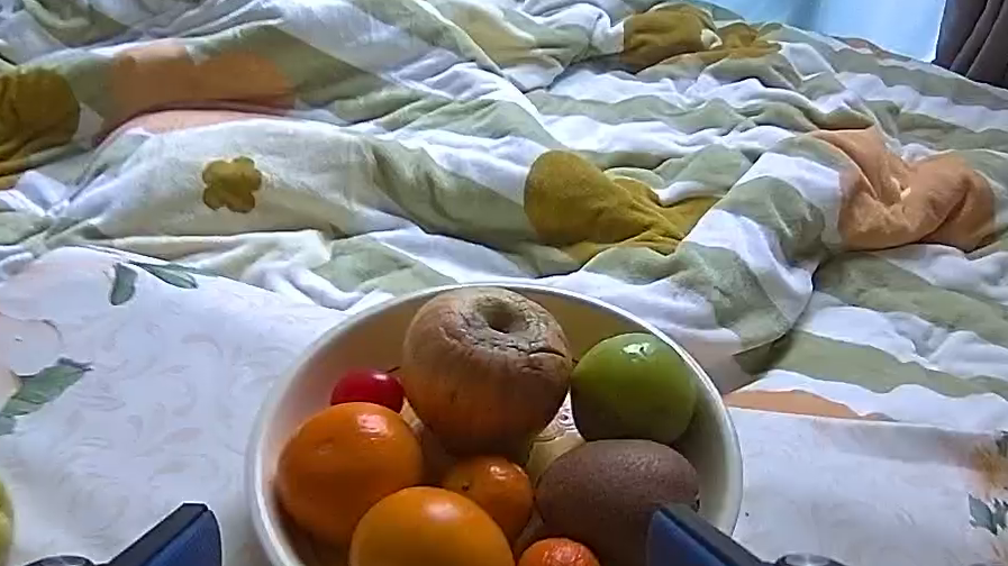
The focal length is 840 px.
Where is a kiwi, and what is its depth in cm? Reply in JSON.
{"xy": [600, 493], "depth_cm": 29.7}
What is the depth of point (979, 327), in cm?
66.1
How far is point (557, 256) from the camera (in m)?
0.74
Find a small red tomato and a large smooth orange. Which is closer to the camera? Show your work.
Small red tomato: pixel (375, 386), depth ~ 35.0 cm
Large smooth orange: pixel (432, 564), depth ~ 26.5 cm
Compare the depths: 26.5 < 35.0
Closer to the camera: large smooth orange
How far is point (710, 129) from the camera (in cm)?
90.2
